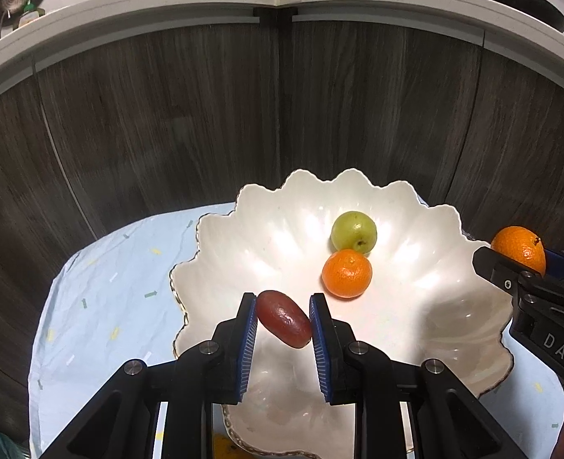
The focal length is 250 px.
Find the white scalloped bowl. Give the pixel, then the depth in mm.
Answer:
(430, 319), 199 mm

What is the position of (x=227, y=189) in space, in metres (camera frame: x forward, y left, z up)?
(0.525, 0.116, 0.085)

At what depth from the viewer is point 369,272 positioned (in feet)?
0.705

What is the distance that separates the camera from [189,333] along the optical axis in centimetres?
14.6

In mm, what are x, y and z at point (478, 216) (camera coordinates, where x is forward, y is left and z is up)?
(323, -325, 24)

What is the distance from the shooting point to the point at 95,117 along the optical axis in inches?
10.09

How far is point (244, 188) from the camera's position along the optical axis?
0.821ft

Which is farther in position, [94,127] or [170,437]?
[94,127]

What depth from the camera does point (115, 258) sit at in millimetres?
267

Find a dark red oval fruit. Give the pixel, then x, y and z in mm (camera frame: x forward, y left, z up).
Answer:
[284,319], at (104, -1, -38)

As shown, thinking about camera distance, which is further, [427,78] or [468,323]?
[427,78]

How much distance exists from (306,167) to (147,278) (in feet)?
1.367

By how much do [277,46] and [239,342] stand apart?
537mm

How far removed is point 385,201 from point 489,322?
6.80 inches

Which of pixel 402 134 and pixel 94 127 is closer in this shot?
pixel 94 127

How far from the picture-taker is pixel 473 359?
0.446 ft

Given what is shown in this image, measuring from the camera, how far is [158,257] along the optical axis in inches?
10.72

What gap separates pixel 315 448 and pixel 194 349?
99 mm

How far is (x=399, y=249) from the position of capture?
0.260 metres
